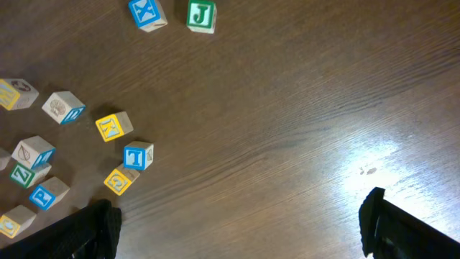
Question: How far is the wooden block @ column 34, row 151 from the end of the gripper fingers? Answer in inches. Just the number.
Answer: 13.8

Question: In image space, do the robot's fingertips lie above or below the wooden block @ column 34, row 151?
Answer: below

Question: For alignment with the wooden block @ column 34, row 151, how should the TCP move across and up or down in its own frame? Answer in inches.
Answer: 10.6 left, 3.6 down

